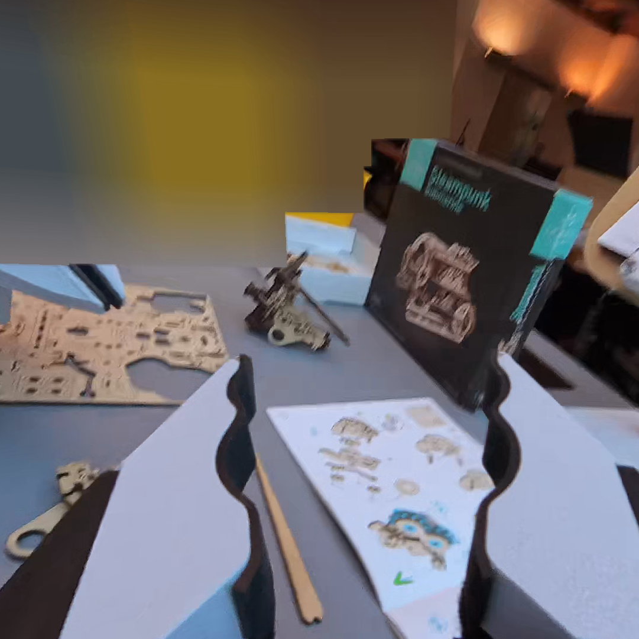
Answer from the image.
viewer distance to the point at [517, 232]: 13.1in
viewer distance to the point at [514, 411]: 3.9in
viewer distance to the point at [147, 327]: 14.5in
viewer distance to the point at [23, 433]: 9.6in
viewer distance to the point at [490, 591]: 2.4in
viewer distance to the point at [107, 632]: 2.4in
